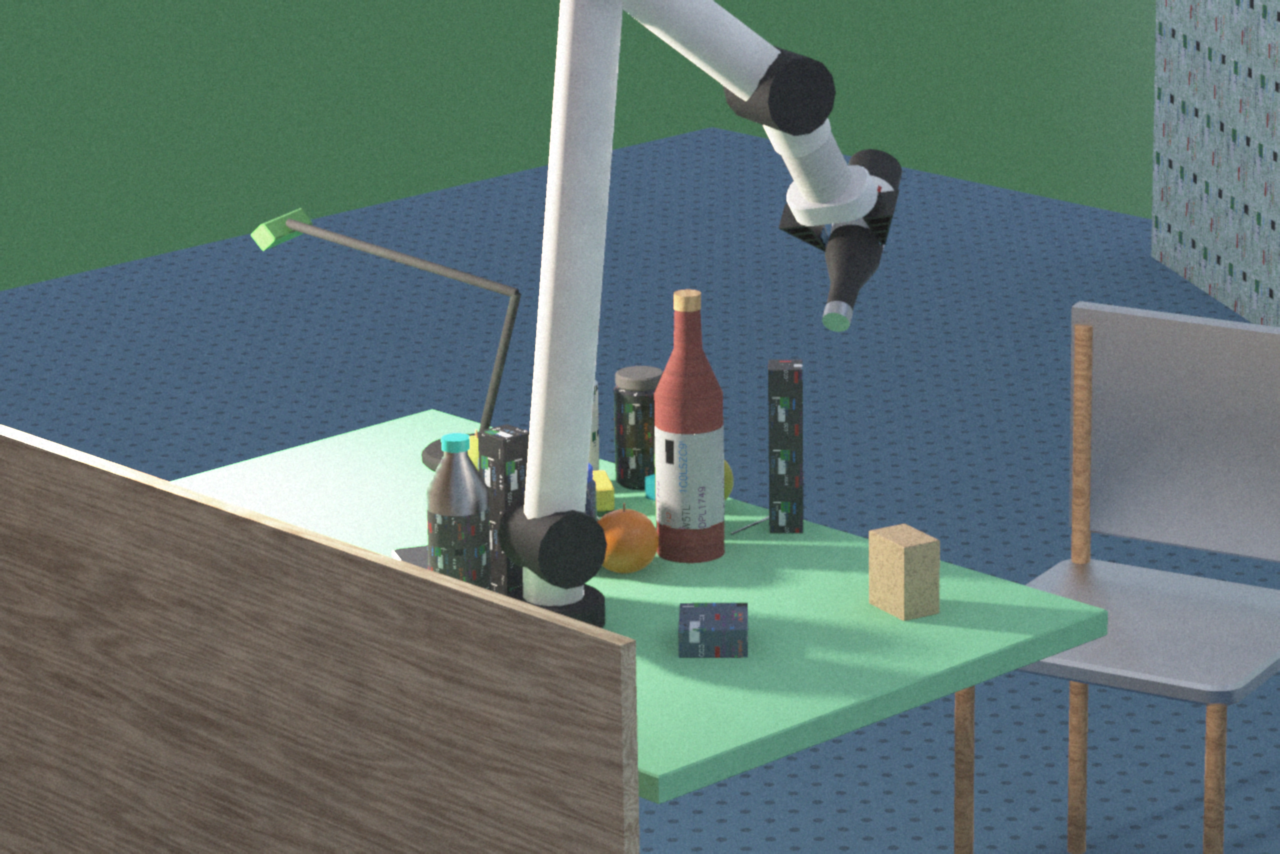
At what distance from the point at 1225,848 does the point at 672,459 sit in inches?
76.59

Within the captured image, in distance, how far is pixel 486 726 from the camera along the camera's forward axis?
13.392 ft

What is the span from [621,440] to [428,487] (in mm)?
471

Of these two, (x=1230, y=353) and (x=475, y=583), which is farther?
(x=1230, y=353)

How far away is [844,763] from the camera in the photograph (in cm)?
658.3

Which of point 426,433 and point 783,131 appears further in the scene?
point 426,433

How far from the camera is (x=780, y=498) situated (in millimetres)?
4689

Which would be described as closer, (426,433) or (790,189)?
(790,189)

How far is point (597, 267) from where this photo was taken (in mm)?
4296

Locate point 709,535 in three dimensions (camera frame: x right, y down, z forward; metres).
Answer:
(0.077, 0.121, 4.604)

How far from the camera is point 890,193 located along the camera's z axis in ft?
14.543

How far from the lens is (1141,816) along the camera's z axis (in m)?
6.351

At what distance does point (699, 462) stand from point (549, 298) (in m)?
0.363

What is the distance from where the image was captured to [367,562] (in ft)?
13.666

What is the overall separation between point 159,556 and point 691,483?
0.596 metres

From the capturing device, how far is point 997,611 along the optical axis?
443.6cm

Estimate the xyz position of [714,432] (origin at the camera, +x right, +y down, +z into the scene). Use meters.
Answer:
(0.082, 0.006, 4.575)
